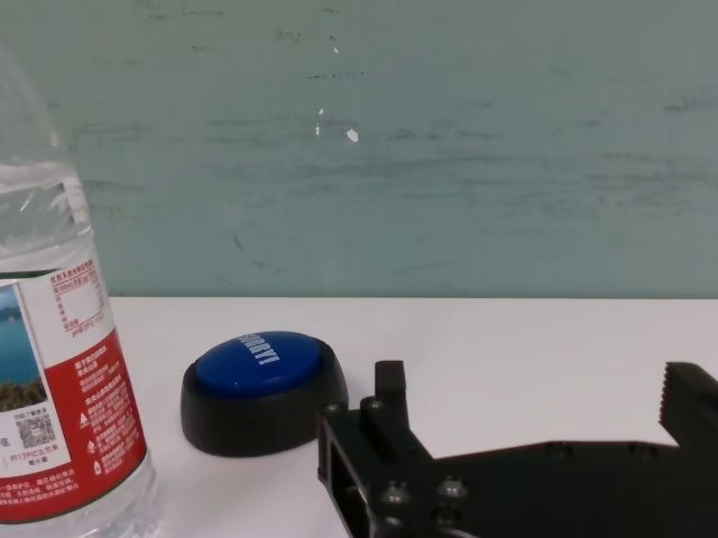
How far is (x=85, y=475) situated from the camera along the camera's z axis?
23.7 cm

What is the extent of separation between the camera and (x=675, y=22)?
407mm

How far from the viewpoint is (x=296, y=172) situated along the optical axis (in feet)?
1.654

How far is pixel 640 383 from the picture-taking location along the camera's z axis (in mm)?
357

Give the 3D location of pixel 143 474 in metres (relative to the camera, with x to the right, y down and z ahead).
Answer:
(-0.087, 0.076, 0.264)

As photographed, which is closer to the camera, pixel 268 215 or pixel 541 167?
pixel 541 167

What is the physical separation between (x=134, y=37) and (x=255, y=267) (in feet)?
0.626

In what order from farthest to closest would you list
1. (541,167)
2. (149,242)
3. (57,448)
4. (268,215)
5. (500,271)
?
(149,242) > (268,215) > (500,271) > (541,167) > (57,448)

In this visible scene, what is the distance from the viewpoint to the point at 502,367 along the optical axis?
1.278ft

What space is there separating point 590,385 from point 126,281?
39.5cm

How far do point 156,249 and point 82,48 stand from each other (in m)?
0.161

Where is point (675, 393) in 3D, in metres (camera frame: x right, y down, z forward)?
(0.075, 0.028, 0.168)

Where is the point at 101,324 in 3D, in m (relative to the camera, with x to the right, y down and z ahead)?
(-0.095, 0.016, 0.242)

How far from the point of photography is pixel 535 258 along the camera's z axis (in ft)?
1.567

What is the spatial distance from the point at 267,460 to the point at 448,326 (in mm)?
172

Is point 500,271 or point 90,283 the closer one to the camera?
point 90,283

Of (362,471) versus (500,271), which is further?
(500,271)

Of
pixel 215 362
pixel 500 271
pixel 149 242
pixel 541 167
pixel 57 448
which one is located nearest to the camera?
pixel 57 448

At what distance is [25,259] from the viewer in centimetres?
21.4

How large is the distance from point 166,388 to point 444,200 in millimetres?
225

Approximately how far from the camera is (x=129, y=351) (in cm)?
46.7

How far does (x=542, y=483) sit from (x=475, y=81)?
0.376m

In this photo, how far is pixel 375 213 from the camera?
498 mm
